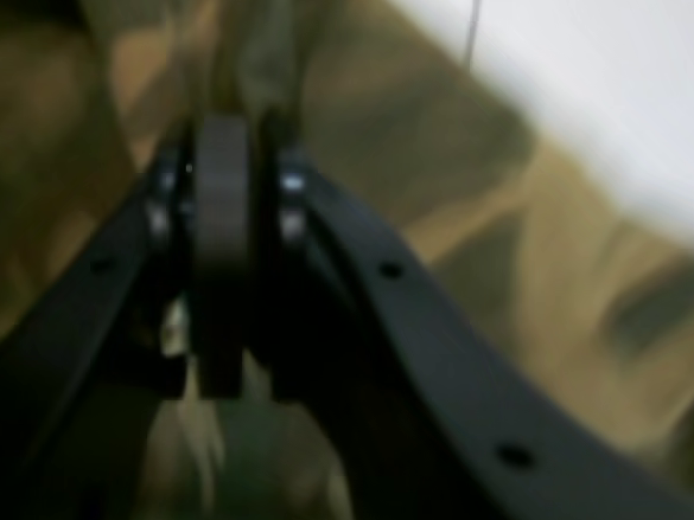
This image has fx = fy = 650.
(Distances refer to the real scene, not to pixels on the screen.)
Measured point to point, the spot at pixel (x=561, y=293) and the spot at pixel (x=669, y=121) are 52 mm apart.
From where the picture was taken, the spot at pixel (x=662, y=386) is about 180 mm away.
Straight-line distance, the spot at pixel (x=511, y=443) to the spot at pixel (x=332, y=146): 114 mm.
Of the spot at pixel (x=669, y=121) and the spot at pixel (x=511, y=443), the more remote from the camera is the spot at pixel (x=669, y=121).
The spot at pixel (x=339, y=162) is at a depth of 165 mm.
